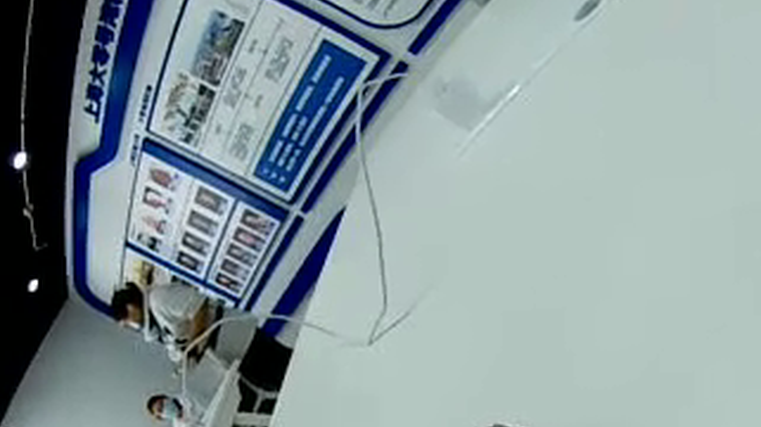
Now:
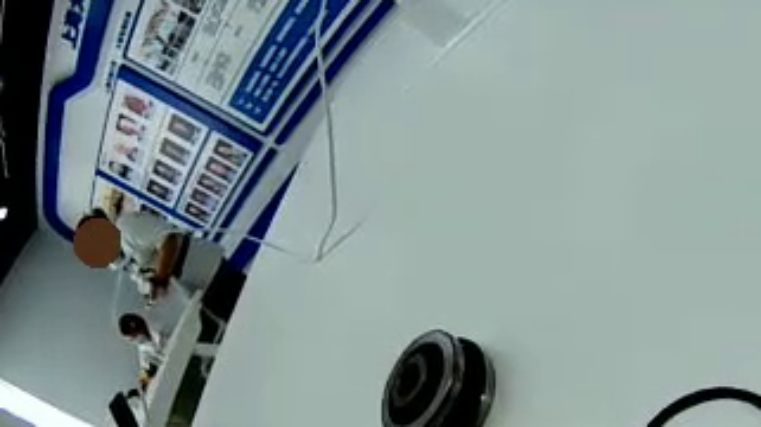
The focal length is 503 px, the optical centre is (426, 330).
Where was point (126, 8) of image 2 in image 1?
[146, 82]
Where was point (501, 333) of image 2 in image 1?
[551, 415]
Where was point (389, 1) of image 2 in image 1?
[403, 64]
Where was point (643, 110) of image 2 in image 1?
[661, 217]
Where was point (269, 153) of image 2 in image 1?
[295, 221]
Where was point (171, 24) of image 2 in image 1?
[192, 97]
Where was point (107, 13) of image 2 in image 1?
[128, 86]
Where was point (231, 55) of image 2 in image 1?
[252, 126]
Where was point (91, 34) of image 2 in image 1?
[113, 108]
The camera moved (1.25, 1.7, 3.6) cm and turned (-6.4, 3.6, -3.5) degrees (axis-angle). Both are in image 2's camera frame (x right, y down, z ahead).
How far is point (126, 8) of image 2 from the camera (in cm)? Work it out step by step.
Match in image 1: (146, 82)
Lens distortion: too large to triangulate
Estimated depth ≈ 188.9 cm
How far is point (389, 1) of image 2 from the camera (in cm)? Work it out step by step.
Match in image 1: (403, 64)
Lens distortion: too large to triangulate
Estimated depth ≈ 190.6 cm
